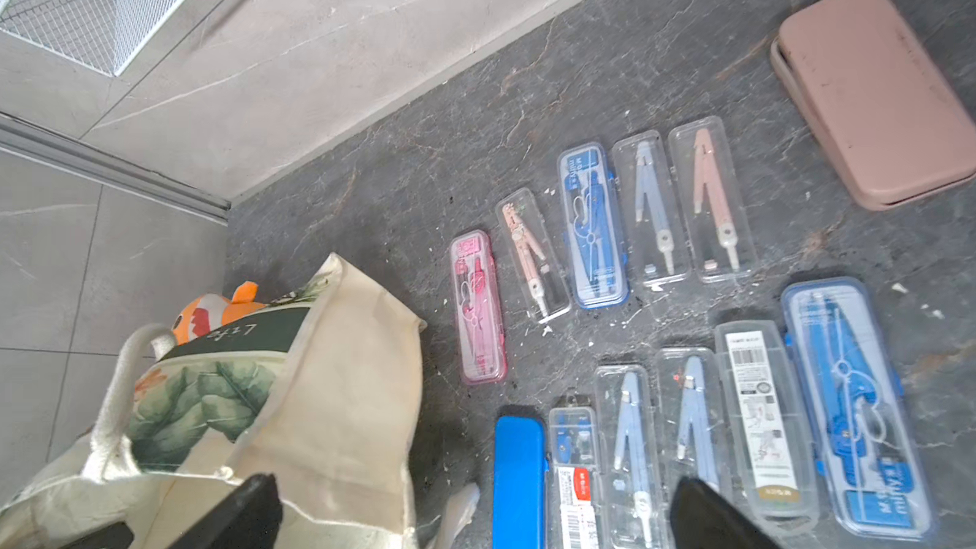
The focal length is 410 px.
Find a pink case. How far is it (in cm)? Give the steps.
Pixel: (875, 96)
Edge pixels: (814, 3), (934, 192)
Apparent span = sqrt((934 - 814)^2 + (192 - 3)^2) = 224 px
True span ≈ 17.6 cm
Distance from the camera = focal length * true span / apparent span = 410 * 17.6 / 224 = 32.2 cm
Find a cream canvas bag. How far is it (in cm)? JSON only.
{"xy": [322, 402], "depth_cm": 31.5}
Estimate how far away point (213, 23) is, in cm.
49.7
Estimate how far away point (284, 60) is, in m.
0.553
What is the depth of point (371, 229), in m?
0.590
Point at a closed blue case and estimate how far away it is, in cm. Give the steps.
Pixel: (519, 516)
Edge pixels: (493, 516), (548, 517)
Apparent span = sqrt((548 - 493)^2 + (517 - 516)^2) = 55 px
True span ≈ 5.2 cm
Distance from the camera = focal length * true span / apparent span = 410 * 5.2 / 55 = 38.8 cm
